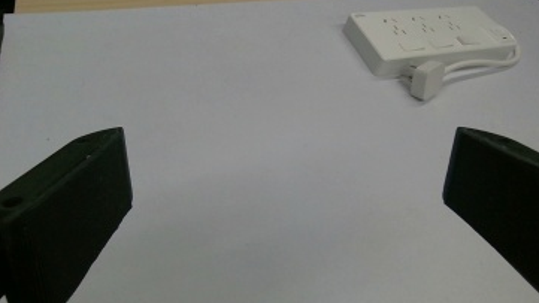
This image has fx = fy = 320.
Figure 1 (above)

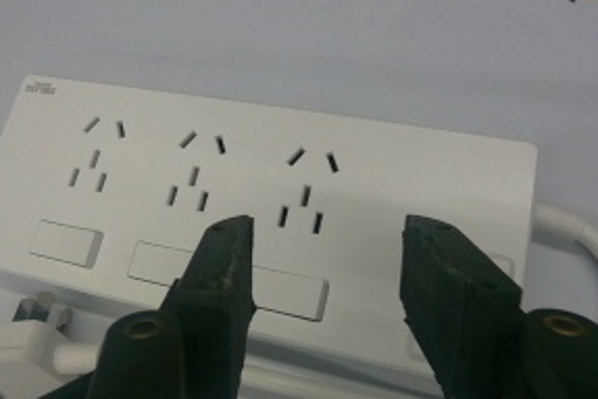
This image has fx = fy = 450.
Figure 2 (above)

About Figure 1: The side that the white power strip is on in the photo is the right.
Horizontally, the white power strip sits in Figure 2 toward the left.
